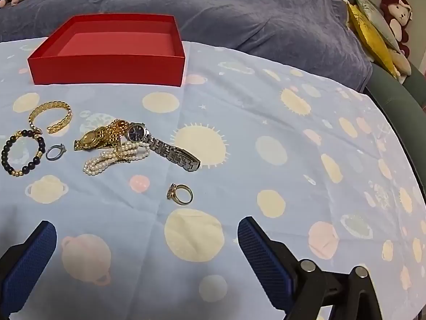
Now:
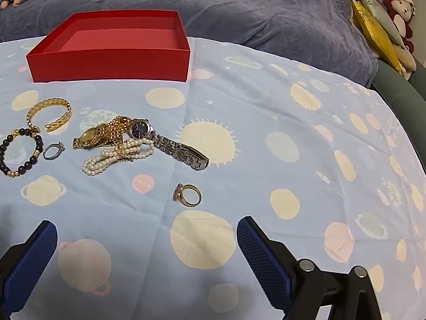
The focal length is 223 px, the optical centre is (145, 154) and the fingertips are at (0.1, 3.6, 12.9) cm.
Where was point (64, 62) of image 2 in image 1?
[64, 66]
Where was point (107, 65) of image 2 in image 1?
[106, 69]
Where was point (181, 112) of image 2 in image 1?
[175, 117]
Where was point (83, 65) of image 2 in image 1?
[83, 70]
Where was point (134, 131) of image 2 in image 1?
[131, 134]
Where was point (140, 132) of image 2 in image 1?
[136, 135]
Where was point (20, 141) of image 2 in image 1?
[23, 142]
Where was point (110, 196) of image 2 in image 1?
[110, 195]
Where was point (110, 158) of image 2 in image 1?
[109, 159]
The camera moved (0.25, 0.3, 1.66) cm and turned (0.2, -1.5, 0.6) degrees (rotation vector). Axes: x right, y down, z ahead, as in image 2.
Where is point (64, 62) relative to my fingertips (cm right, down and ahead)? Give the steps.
Match in image 1: (64, 66)
Lens distortion: too large to triangulate
Depth ≈ 28.6 cm
Right of the camera ≈ -11.6 cm
Down from the camera ≈ -13.2 cm
From the fingertips = (right, down, depth) − fingertips = (-11.6, -13.2, 28.6) − (0.1, 3.6, 12.9) = (-11.7, -16.8, 15.7) cm
Between the fingers? no
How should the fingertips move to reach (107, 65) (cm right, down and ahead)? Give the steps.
Match in image 1: (106, 69)
Lens distortion: small
Without the rotation = (106, 69) rotated by (-0.2, 1.5, -0.6) degrees = (111, 71)
Shift in y = 71 − 65 = 6 px, too small to triangulate
Depth ≈ 28.9 cm
Right of the camera ≈ -5.2 cm
Down from the camera ≈ -12.4 cm
From the fingertips = (right, down, depth) − fingertips = (-5.2, -12.4, 28.9) − (0.1, 3.6, 12.9) = (-5.3, -16.0, 16.0) cm
Between the fingers? no
